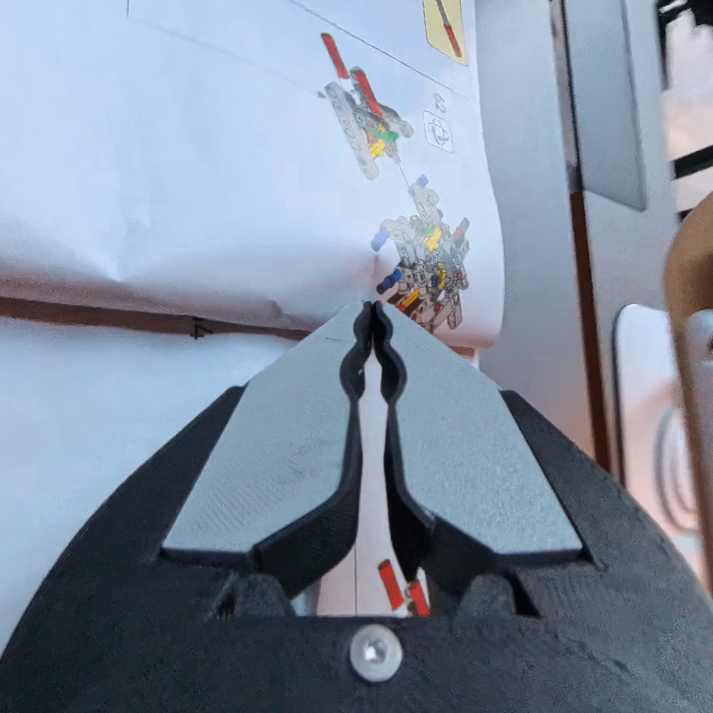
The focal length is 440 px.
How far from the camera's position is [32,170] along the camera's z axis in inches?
3.97

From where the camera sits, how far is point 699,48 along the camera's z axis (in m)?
2.48

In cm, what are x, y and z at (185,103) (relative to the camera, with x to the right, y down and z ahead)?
(-4.8, -7.2, 12.7)

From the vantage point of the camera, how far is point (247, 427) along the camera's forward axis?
0.285 feet

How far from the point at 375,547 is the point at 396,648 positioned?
0.11m

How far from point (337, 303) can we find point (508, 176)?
14.3cm

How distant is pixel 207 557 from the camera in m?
0.07

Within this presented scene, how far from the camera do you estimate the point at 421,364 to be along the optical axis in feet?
0.34

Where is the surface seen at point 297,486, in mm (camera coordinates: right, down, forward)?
(-10, 22, 74)

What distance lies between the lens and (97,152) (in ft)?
0.36

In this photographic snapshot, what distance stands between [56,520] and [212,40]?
5.55 inches

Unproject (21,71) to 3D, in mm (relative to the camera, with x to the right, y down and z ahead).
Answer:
(-76, -65, 103)

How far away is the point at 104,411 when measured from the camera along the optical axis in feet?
0.38

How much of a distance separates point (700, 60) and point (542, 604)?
3.58 m

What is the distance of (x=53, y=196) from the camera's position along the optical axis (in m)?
0.10

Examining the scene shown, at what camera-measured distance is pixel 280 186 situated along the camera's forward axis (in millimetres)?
141

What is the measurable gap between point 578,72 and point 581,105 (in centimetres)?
2.3
